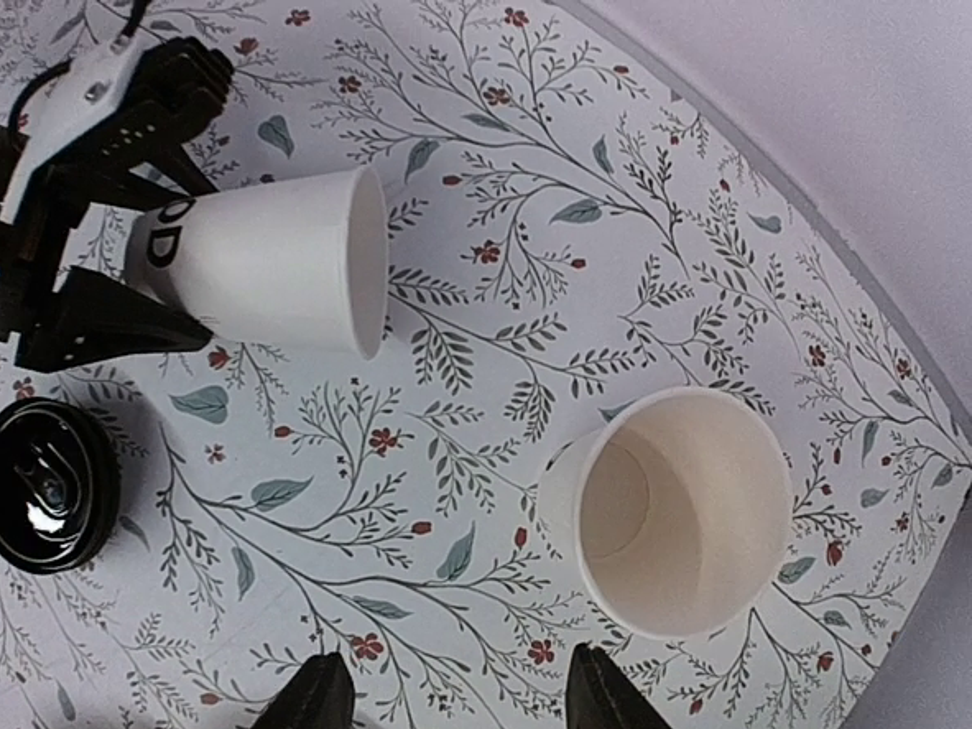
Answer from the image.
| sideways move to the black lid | Left 21 centimeters. |
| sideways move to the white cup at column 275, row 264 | Left 7 centimeters. |
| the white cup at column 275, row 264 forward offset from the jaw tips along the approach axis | 15 centimeters. |
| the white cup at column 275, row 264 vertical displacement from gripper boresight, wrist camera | Up 4 centimeters. |
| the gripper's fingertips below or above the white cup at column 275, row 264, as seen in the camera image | Below. |
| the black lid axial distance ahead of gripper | 14 centimeters. |
